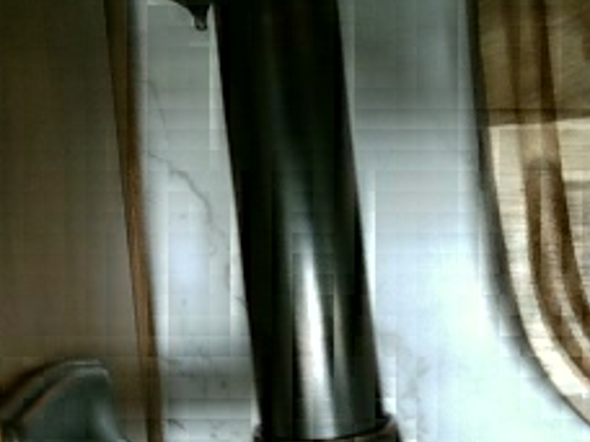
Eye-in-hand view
I'm wondering how far the surface at x=430, y=182 is from the surface at x=203, y=357. [cm] 7.5 centimetres
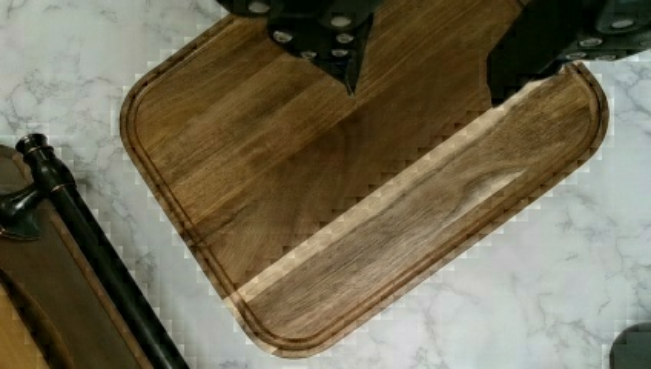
I'm wondering how far the surface at x=515, y=331 is from the surface at x=567, y=74. [cm] 24.0 centimetres
